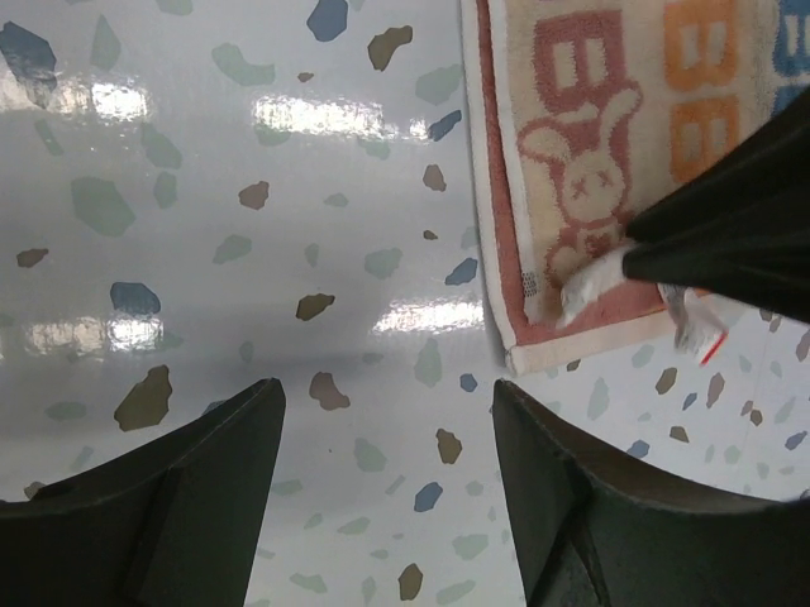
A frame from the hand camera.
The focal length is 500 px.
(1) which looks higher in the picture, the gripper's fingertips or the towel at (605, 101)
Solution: The towel at (605, 101).
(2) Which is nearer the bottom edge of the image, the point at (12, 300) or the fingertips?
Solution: The fingertips.
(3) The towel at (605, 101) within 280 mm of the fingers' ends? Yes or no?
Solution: Yes.
